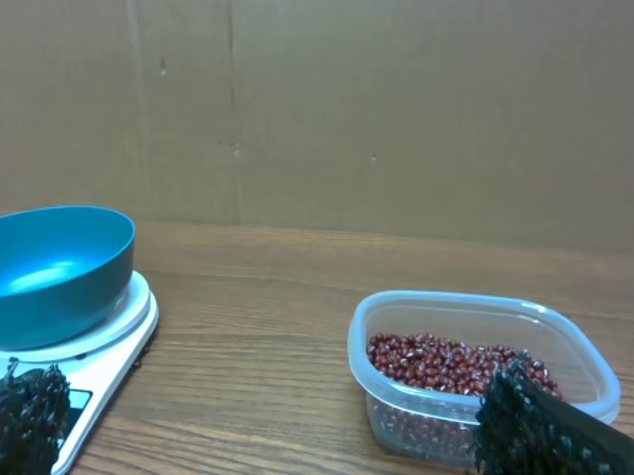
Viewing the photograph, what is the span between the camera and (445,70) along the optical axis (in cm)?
53.1

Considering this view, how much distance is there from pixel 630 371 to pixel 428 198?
11.49 inches

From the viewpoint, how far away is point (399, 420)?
273 mm

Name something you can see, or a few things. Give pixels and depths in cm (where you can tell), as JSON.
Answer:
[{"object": "empty blue bowl", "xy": [25, 269], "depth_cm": 39.3}, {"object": "brown cardboard wall", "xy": [281, 107], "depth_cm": 57.0}, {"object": "white scale", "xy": [112, 346], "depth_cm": 34.5}, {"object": "clear plastic tub", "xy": [392, 395]}]

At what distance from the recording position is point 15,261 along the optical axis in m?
0.388

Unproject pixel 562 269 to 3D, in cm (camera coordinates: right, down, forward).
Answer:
(29.8, 4.0, 55.2)

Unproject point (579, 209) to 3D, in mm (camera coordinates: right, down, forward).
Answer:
(336, -37, 583)

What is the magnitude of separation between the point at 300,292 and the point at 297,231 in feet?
0.535

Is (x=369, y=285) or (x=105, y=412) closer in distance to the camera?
(x=105, y=412)

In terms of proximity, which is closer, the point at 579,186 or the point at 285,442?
the point at 285,442

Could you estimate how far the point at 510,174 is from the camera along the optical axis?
1.886 feet

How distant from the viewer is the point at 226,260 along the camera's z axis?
540 millimetres

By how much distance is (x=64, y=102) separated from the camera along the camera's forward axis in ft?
1.958

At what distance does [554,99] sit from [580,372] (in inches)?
14.23

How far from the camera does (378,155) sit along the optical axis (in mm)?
582

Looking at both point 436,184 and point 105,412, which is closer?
point 105,412

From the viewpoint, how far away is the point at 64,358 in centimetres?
32.1

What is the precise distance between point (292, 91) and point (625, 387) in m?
0.463
